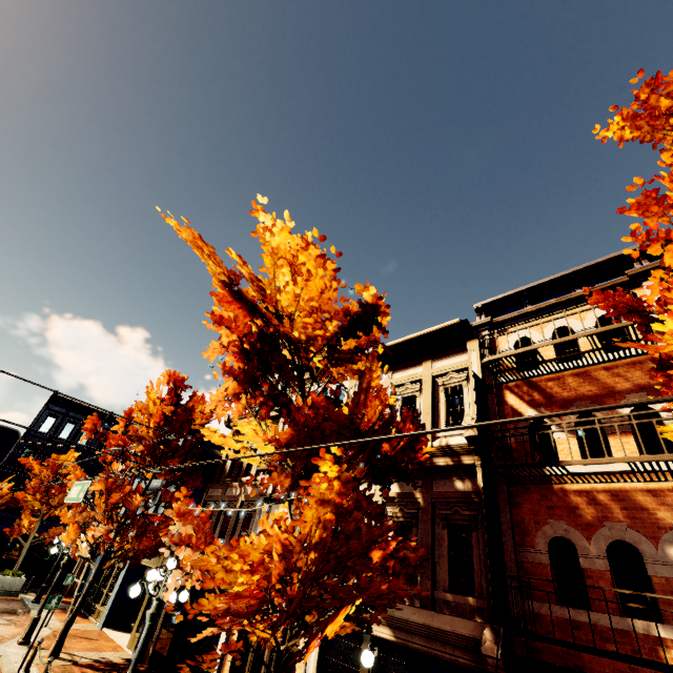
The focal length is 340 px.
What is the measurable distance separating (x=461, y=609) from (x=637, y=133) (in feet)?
30.7

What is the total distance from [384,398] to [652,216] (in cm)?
530

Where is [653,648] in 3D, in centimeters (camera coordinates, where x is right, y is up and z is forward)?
(504, -496, 535)

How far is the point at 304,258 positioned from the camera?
20.6ft

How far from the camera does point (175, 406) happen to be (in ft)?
53.3

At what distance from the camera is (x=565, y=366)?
8234 mm

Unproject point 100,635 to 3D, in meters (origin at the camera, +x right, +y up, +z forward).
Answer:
(-11.08, -14.04, 15.79)

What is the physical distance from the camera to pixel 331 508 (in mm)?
5113

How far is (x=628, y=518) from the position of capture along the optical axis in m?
6.30

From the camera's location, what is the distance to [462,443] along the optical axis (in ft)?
28.1

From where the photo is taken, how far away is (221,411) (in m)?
18.8

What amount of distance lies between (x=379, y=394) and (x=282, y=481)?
2.65 m

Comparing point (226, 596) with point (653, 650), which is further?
point (653, 650)

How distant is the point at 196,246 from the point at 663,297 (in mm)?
8065

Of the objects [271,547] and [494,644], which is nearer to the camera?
[271,547]

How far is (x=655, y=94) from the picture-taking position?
14.9 ft

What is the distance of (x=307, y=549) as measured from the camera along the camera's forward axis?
4.94m

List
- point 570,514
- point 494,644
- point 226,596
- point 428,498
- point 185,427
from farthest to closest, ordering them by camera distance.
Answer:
point 185,427, point 428,498, point 570,514, point 494,644, point 226,596

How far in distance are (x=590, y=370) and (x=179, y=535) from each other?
382 inches

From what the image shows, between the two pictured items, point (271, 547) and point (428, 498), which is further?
point (428, 498)

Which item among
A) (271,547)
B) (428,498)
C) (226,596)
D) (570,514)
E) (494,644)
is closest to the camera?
(226,596)

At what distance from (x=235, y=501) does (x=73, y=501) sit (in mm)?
8089

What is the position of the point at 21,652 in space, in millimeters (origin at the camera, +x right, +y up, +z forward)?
(-11239, -11276, 12008)
